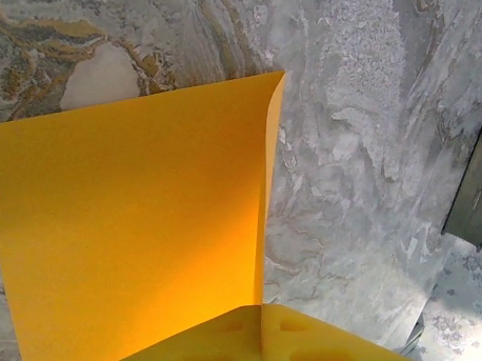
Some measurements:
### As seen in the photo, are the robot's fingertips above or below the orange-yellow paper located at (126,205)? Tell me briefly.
In the photo, the robot's fingertips are below the orange-yellow paper located at (126,205).

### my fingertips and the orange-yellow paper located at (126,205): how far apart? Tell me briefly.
Close to 0.048 m.

